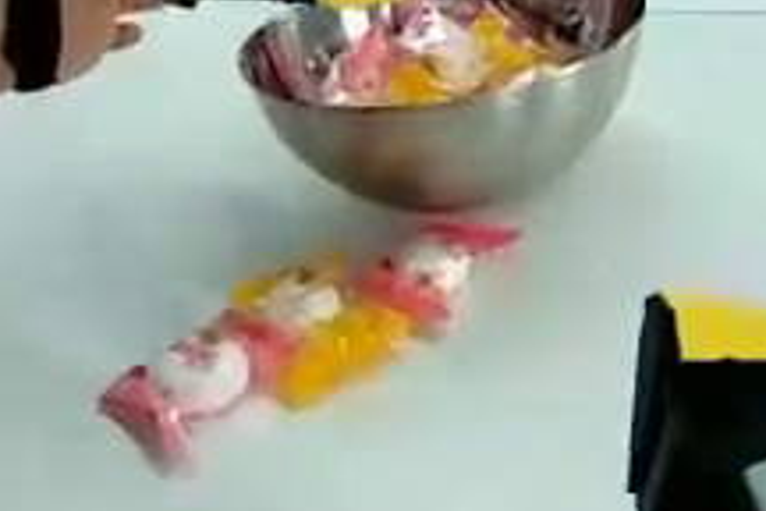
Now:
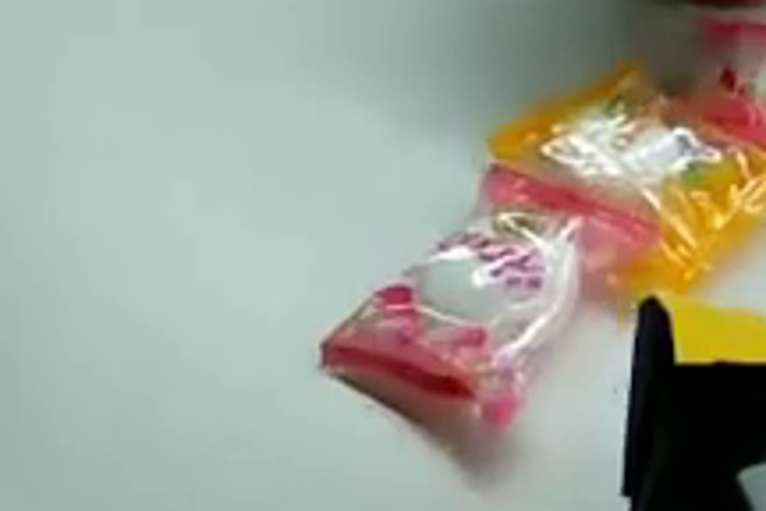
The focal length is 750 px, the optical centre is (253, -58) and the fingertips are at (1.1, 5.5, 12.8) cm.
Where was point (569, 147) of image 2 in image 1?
[268, 302]
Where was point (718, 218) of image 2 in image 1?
[348, 351]
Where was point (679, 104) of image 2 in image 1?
[352, 278]
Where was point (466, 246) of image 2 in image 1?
[182, 350]
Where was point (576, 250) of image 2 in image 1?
[242, 358]
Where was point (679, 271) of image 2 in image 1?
[313, 380]
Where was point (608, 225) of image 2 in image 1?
[272, 348]
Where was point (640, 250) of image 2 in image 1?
[288, 364]
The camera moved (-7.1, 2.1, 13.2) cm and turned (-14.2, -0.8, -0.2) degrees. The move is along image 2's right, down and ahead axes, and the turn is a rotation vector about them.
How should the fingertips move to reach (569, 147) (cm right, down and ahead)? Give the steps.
In image 1: (268, 302)
Lens distortion: too large to triangulate
Estimated depth ≈ 17.4 cm
Right of the camera ≈ 8.0 cm
Down from the camera ≈ 5.2 cm
Offset = (right, down, depth) − fingertips = (8.0, 5.2, 17.4) − (1.1, 5.5, 12.8) = (6.9, -0.3, 4.6) cm
If I closed now, would that point be between the fingertips? no
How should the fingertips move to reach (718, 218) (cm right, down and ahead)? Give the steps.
In image 1: (348, 351)
Lens distortion: too large to triangulate
Estimated depth ≈ 14.2 cm
Right of the camera ≈ 10.9 cm
Down from the camera ≈ 6.4 cm
Offset = (right, down, depth) − fingertips = (10.9, 6.4, 14.2) − (1.1, 5.5, 12.8) = (9.8, 0.9, 1.4) cm
If I closed now, would that point be between the fingertips? no
